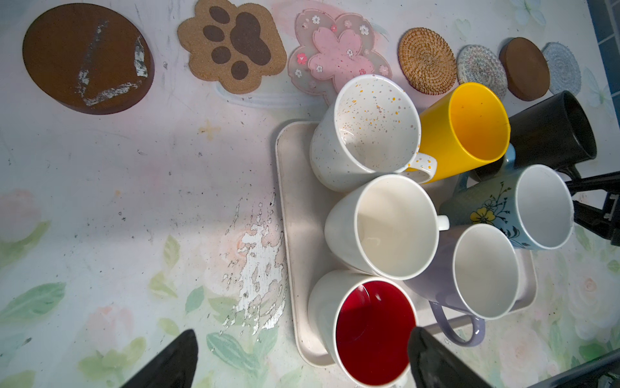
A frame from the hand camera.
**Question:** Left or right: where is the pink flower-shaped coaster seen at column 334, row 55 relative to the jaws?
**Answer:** right

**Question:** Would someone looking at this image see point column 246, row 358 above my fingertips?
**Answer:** no

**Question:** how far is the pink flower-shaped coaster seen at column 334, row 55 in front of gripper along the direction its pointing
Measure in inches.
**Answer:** about 11.7 in

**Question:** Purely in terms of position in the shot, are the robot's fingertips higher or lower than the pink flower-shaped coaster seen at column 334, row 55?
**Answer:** lower

